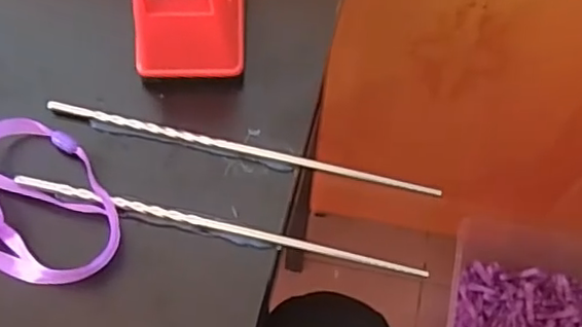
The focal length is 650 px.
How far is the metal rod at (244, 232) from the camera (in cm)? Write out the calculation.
Endpoints: (16, 181), (428, 275)
True size ≈ 22.2 cm
Size in the image = √((428 − 16)² + (275 − 181)²) = 423 px
Depth = focal length × true size / size in the image = 650 × 22.2 / 423 = 34.1 cm
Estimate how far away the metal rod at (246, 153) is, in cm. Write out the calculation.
Endpoints: (45, 106), (441, 195)
True size ≈ 22.6 cm
Size in the image = √((441 − 45)² + (195 − 106)²) = 406 px
Depth = focal length × true size / size in the image = 650 × 22.6 / 406 = 36.2 cm
